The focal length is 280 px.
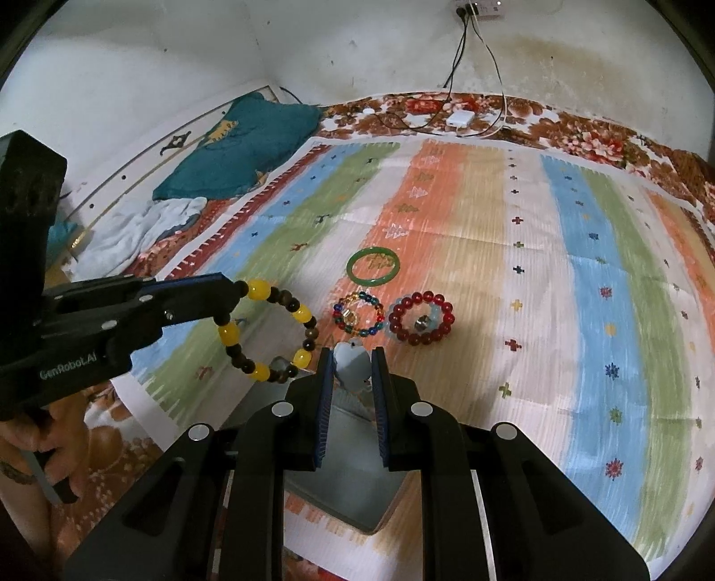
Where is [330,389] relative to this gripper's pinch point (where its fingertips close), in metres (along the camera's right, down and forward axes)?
(-0.011, 0.000, -0.029)

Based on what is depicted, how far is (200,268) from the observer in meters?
0.469

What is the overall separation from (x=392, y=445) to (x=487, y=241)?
369 millimetres

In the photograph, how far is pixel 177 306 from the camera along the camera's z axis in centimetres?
10.5

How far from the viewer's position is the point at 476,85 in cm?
71.9

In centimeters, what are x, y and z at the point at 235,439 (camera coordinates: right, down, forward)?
(-3.6, 4.4, 6.8)

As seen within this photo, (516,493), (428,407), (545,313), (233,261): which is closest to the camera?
(516,493)

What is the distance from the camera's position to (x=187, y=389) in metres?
0.286

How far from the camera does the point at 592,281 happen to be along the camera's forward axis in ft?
0.893

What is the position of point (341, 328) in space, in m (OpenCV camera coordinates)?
(-0.018, 0.041, 0.318)

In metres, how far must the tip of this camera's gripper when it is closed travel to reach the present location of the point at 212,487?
0.089

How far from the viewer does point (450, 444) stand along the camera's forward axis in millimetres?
62

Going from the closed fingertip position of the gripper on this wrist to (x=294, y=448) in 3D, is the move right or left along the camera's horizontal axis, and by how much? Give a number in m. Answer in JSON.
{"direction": "left", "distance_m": 0.018}

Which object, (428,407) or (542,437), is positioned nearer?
(428,407)

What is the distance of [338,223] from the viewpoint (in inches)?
18.32

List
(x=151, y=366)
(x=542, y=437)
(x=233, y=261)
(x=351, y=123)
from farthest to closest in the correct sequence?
(x=351, y=123) → (x=233, y=261) → (x=151, y=366) → (x=542, y=437)

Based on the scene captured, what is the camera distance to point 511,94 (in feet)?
2.212

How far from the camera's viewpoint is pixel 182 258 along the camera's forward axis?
502mm

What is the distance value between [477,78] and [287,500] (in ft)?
3.921

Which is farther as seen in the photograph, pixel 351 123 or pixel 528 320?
pixel 351 123

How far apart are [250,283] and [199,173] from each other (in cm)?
76.9

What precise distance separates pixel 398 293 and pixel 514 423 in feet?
0.668

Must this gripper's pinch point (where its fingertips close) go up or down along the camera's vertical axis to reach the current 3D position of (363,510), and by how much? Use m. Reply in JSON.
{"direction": "down", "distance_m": 0.144}

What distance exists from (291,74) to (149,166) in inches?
30.25

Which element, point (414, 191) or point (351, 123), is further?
point (351, 123)

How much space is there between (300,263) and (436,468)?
0.382 m

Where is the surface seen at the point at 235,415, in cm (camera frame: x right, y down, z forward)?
(-13.1, 13.3, 25.6)
